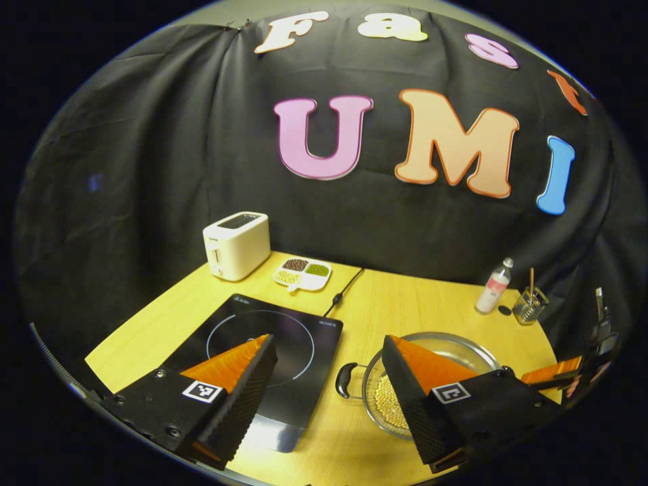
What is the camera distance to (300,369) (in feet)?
0.936

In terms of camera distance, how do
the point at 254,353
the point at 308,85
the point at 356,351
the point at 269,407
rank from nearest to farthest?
the point at 254,353 → the point at 269,407 → the point at 356,351 → the point at 308,85

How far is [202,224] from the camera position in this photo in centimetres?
75.3

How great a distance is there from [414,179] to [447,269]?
1.090 ft

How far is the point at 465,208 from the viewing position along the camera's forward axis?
0.492m

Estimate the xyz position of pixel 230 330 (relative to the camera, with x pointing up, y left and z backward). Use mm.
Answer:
(-183, 175, -344)

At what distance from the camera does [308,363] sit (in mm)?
299

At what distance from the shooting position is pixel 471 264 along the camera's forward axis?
0.557 metres

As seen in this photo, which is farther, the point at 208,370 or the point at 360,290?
the point at 360,290

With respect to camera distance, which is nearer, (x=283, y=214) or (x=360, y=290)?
(x=360, y=290)

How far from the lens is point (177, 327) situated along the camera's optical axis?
37.1cm

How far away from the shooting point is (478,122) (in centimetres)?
35.7

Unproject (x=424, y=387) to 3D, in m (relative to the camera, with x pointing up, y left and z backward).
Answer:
(-0.079, -0.048, -0.073)

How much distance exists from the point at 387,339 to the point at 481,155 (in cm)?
55.4

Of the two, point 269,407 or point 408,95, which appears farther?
point 408,95

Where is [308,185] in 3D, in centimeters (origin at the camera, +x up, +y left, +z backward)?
(19.0, 4.7, -61.3)

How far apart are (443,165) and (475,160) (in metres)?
0.095

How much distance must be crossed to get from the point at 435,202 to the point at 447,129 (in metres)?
0.228

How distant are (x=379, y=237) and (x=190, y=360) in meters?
0.578

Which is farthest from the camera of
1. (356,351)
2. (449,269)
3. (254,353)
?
(449,269)

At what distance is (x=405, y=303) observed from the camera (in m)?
0.526

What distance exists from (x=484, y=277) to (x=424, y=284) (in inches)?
8.68

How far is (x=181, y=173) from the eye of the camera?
61.3 cm
